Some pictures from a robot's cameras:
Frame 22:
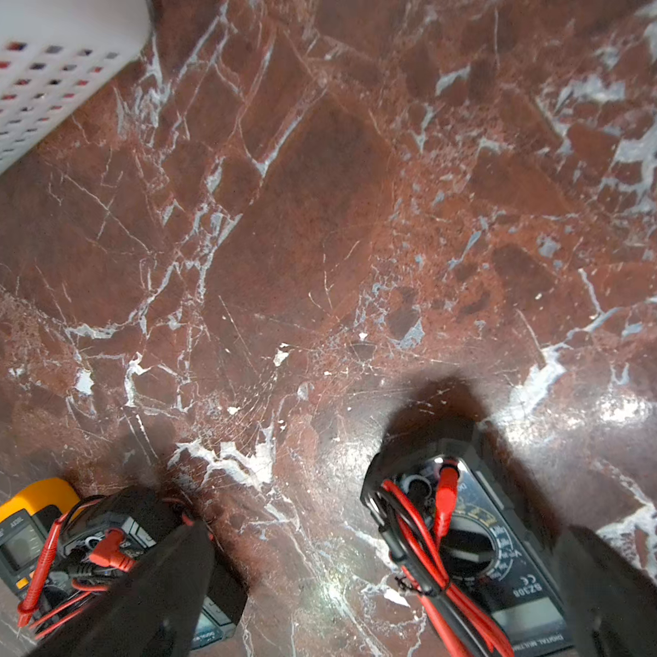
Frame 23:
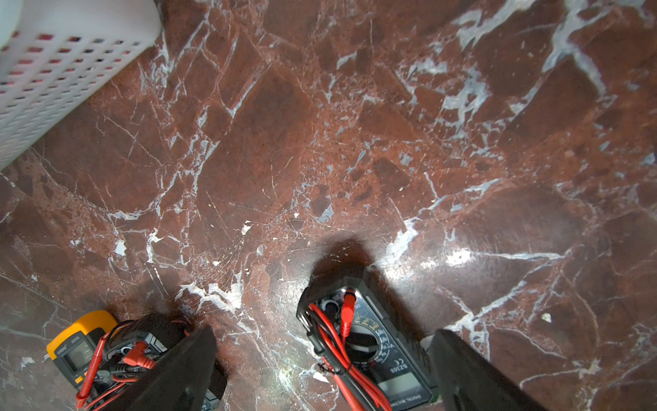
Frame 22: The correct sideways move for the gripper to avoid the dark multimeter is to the right.
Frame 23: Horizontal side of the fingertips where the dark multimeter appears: left
